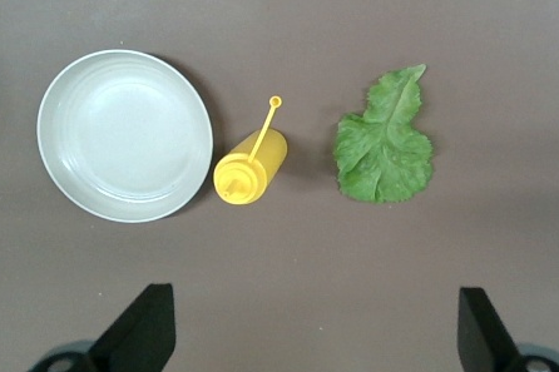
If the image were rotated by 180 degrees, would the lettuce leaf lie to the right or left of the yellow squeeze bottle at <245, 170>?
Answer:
left
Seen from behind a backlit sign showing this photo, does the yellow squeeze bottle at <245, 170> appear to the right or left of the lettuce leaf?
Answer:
right
